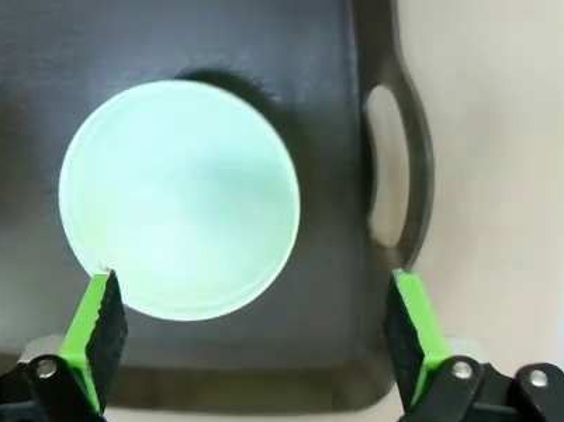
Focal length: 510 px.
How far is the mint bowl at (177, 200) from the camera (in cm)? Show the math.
True span: about 11.2 cm
Opposite edges: (87, 120), (275, 277)
Span in pixels = sqrt((275 - 87)^2 + (277 - 120)^2) = 245 px
Depth = focal length * true span / span in pixels = 510 * 11.2 / 245 = 23.3 cm
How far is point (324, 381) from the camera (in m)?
0.290
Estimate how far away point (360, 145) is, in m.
0.270
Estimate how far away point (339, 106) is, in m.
0.270
